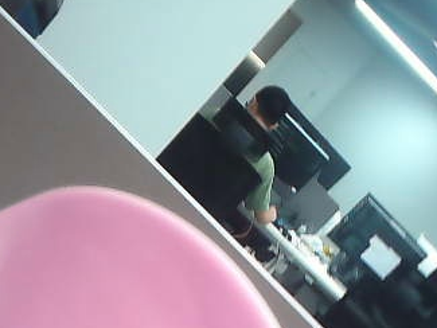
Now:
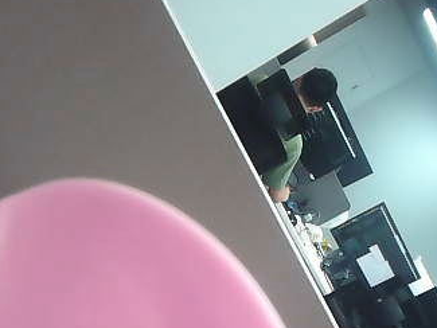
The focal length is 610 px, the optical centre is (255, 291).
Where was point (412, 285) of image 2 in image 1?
[421, 265]
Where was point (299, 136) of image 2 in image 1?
[267, 154]
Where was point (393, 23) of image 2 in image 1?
[331, 22]
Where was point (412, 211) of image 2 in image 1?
[401, 193]
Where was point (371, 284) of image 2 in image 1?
[382, 275]
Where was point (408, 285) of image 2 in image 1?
[417, 266]
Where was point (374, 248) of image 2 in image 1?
[374, 239]
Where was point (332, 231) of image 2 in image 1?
[330, 236]
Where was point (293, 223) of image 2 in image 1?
[289, 239]
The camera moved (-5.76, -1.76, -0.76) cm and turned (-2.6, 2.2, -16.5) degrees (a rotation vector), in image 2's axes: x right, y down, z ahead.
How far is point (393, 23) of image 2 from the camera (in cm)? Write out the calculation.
Match in image 1: (331, 22)
Lens distortion: small
Corrected for the turn = (331, 22) rotated by (2.6, -2.2, 16.5) degrees = (387, 21)
Parallax in x = 387 - 393 = -6 px, too small to triangulate
Depth by eye ≈ 516.4 cm
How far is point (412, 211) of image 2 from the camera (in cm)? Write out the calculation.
Match in image 1: (401, 193)
Lens distortion: small
Corrected for the turn = (401, 193) rotated by (2.6, -2.2, 16.5) degrees = (403, 208)
Parallax in x = 403 - 412 = -9 px, too small to triangulate
Depth by eye ≈ 511.0 cm
